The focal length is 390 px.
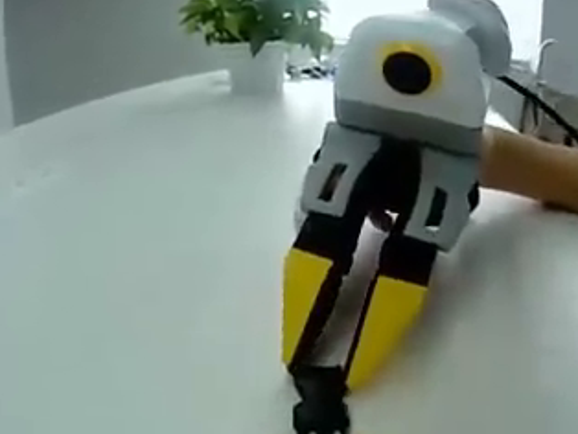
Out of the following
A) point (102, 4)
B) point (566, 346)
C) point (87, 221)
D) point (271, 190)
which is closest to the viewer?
point (566, 346)

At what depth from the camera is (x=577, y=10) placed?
158.5 cm

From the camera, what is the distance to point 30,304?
192mm

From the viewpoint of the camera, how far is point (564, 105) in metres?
1.750

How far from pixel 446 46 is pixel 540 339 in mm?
150

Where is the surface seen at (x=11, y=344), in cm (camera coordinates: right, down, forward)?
(-14.8, 6.2, 16.1)

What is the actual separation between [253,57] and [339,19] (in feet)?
5.461

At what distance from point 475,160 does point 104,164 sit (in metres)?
0.399

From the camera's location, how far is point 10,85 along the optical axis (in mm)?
2311

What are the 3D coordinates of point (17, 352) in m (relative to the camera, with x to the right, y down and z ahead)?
(-0.141, 0.064, 0.157)

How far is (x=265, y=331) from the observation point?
177 mm

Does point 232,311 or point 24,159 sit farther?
point 24,159

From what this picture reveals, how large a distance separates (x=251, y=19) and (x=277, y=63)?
0.409 feet

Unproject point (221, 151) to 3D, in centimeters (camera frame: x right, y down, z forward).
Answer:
(-7.8, -7.7, 44.6)

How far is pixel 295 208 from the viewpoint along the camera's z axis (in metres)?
0.300

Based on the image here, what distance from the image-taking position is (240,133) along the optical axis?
0.528 metres

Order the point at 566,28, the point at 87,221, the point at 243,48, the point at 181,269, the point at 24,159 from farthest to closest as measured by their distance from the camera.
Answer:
the point at 566,28
the point at 243,48
the point at 24,159
the point at 87,221
the point at 181,269

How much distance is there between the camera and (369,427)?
128 mm

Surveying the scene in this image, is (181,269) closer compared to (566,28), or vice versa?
(181,269)

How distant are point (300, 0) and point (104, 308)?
2.811 ft

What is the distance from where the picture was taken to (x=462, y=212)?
165mm

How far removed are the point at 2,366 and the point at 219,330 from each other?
0.118 metres

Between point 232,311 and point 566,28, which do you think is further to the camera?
point 566,28
